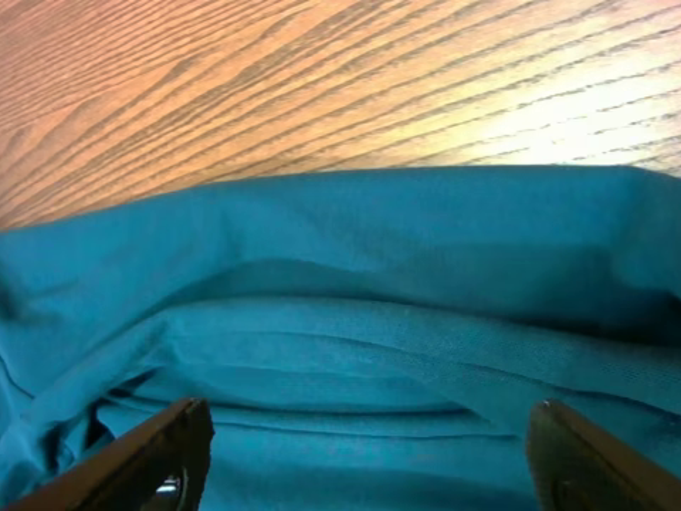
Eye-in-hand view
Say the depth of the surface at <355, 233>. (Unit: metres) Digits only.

0.217

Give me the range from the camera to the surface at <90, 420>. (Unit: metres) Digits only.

0.298

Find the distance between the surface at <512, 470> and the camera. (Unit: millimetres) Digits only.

189

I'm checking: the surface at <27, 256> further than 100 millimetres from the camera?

yes

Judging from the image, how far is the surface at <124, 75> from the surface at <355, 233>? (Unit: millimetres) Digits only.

206

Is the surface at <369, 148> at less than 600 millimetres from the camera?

yes

